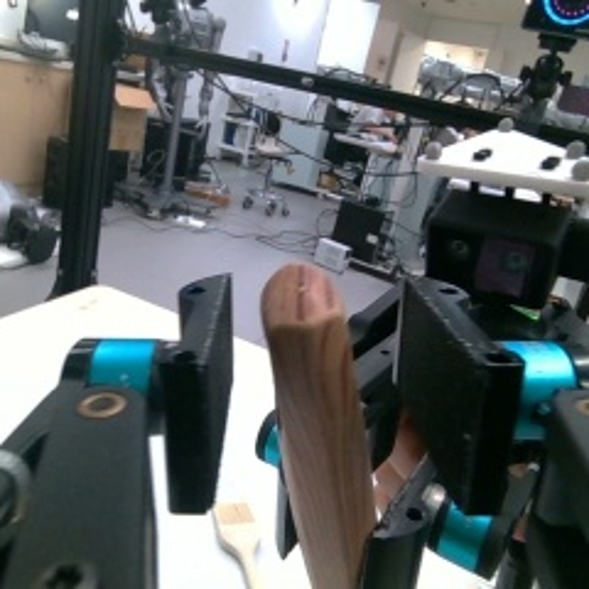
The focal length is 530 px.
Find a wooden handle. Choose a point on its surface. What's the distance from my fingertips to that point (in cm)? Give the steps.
Where the fingertips would meet: at (314, 323), depth ≈ 11.2 cm
Wooden handle: at (317, 430), depth ≈ 9.4 cm
Ahead = object depth - fingertip depth = 9.4 - 11.2 = -1.8 cm
Right of the fingertips ≈ -0.1 cm
Down from the fingertips ≈ 1.8 cm
Straight-line distance = √(ahead² + right² + down²) = √((-1.8)² + (-0.1)² + 1.8²) = 2.5 cm
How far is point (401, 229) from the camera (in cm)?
325.3
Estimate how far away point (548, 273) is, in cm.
16.4
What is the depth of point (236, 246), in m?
3.181
